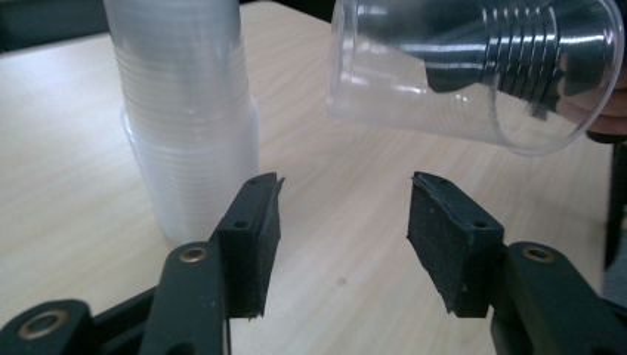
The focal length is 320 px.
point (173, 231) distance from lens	20.7 centimeters
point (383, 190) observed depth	28.3 centimeters
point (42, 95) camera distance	31.6 centimeters
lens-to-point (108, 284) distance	19.4 centimeters
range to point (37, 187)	23.7 centimeters
